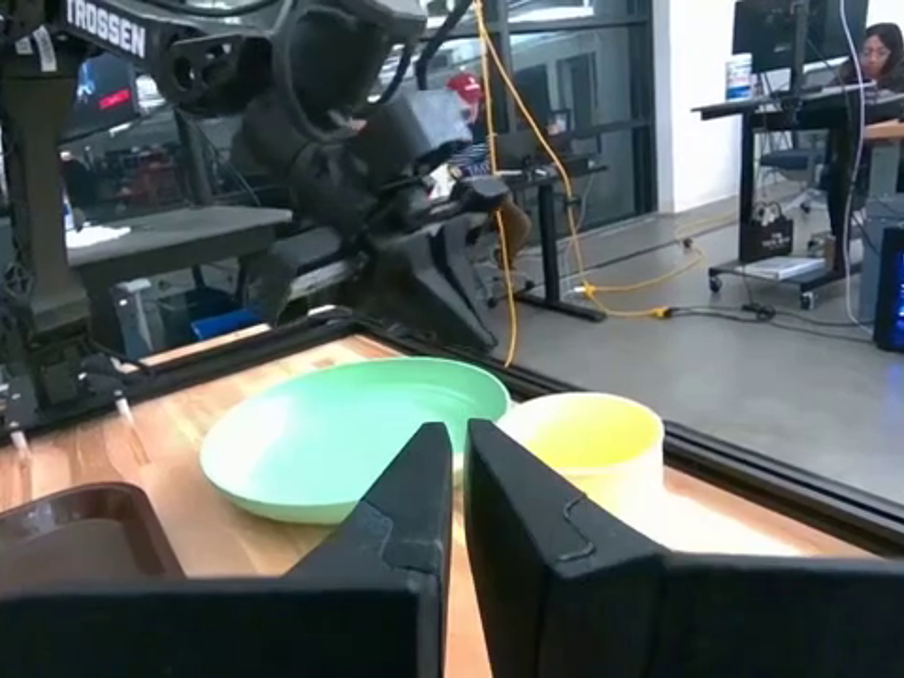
**Question:** The black frame rail right of the gripper?
**Answer:** yes

**Question:** In gripper-forward terms, how far away is the black frame rail from the tips (centimetres)?
**Answer:** 18.0 centimeters

**Question:** Tell me whether the black frame rail is above or below the gripper axis in the wrist view, and how far. Measure in centimetres.
**Answer:** down 15.9 centimeters

